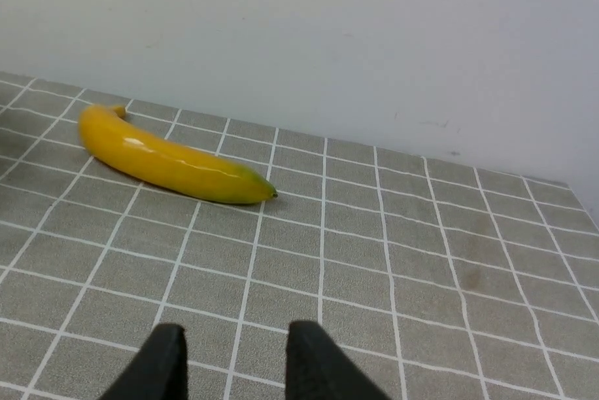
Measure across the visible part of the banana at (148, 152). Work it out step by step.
True size ≈ 16.8 cm
Edge pixels: (79, 119), (256, 204)
Apparent size = sqrt((256 - 79)^2 + (204 - 119)^2) = 196 px
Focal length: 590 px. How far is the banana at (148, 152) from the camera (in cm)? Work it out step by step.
Distance = focal length * true size / apparent size = 590 * 16.8 / 196 = 50.6 cm
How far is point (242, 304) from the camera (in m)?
0.378
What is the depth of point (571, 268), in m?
0.466
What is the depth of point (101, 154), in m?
0.487
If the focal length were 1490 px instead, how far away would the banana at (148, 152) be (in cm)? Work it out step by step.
Distance = focal length * true size / apparent size = 1490 * 16.8 / 196 = 127.7 cm
